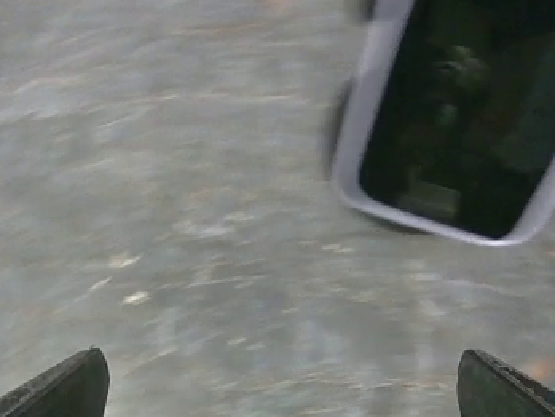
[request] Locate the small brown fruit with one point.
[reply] no small brown fruit in this image
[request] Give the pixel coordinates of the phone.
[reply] (x=515, y=55)
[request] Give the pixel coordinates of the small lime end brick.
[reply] not visible
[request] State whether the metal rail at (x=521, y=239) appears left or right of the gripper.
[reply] not in the image
